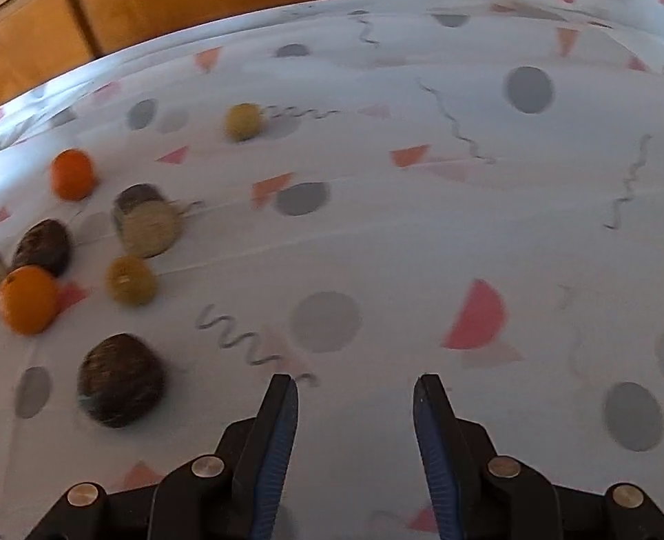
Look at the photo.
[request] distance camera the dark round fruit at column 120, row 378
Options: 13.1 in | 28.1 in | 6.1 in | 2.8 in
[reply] 6.1 in
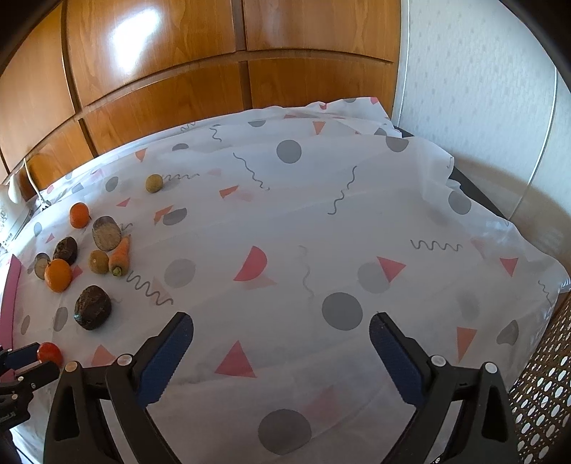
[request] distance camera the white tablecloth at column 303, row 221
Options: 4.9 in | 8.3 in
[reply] 8.3 in
